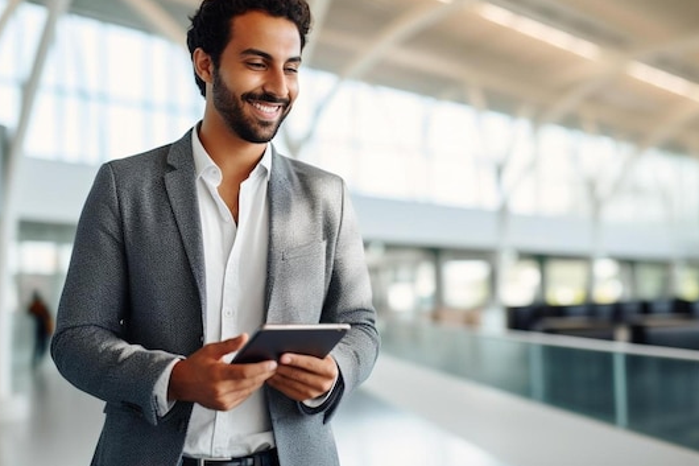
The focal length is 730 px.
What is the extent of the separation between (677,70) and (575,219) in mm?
8857

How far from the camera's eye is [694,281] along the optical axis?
46.4 m

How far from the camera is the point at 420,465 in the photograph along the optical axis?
8.66 meters

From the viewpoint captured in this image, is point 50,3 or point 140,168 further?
point 50,3

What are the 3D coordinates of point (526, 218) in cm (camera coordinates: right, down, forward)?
(864, -71, 3554)

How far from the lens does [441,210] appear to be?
3140 cm

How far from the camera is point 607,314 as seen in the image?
70.8 ft

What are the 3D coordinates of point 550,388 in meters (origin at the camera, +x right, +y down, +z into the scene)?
(2.93, 2.27, 10.61)

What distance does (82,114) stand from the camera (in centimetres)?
1862

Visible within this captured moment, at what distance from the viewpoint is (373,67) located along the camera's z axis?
98.1 ft

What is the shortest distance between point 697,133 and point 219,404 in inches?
1944

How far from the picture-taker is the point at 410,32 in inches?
992

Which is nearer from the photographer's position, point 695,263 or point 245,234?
point 245,234

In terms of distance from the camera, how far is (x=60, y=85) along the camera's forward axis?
18.2 meters

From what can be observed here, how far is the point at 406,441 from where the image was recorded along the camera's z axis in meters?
10.1

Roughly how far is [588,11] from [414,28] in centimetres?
661

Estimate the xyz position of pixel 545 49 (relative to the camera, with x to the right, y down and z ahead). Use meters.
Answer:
(7.98, -7.46, 29.80)

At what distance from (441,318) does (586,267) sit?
14.6 m

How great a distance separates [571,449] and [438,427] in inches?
100

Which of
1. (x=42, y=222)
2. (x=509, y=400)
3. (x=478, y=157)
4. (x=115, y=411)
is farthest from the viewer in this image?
(x=478, y=157)

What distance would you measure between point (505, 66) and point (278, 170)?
31052 mm

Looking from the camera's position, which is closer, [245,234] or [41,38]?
[245,234]

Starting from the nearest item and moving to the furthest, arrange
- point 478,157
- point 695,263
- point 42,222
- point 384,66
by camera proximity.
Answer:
point 42,222
point 384,66
point 478,157
point 695,263
